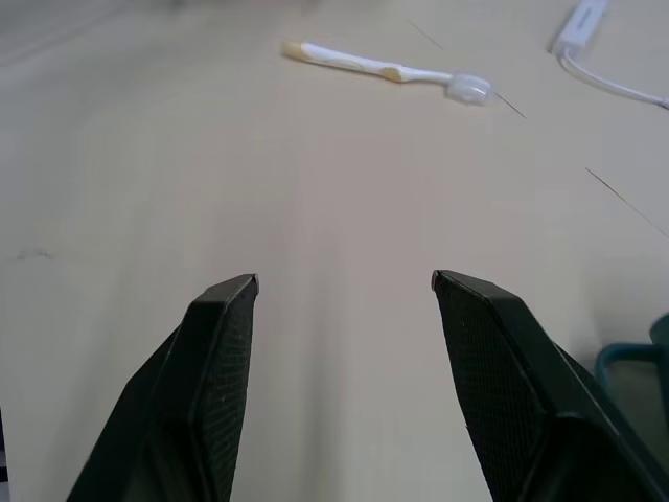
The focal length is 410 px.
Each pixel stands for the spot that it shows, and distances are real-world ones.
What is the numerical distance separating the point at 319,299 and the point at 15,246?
20.3cm

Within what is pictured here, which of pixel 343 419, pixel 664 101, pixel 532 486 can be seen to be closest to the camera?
pixel 532 486

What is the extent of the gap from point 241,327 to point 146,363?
0.065ft

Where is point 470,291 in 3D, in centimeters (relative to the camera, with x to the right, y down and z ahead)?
(2.8, 0.8, 8.1)

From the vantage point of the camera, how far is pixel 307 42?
0.40 metres

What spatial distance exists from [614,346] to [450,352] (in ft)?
0.58

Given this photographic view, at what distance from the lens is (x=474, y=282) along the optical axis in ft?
0.29

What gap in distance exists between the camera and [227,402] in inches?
2.77

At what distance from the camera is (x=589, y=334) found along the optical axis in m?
0.23

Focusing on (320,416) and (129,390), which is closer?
(129,390)

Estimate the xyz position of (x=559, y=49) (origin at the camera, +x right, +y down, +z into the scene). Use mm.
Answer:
(221, -191, 386)

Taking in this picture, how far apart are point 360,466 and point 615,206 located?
24.8 cm

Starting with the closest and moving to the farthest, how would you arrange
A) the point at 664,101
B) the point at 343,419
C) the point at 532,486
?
the point at 532,486 < the point at 343,419 < the point at 664,101

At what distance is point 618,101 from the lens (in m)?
0.35

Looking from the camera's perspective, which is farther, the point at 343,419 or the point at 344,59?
the point at 344,59

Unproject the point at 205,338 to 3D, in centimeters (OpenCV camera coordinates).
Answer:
(-2.0, 1.4, 6.7)

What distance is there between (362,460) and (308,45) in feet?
1.09

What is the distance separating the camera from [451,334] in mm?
94

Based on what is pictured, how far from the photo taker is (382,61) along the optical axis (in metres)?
0.38

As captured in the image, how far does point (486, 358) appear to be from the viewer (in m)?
0.07

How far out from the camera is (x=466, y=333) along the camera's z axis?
8.3 centimetres

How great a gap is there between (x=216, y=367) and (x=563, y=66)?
43.6 centimetres

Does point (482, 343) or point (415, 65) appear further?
point (415, 65)
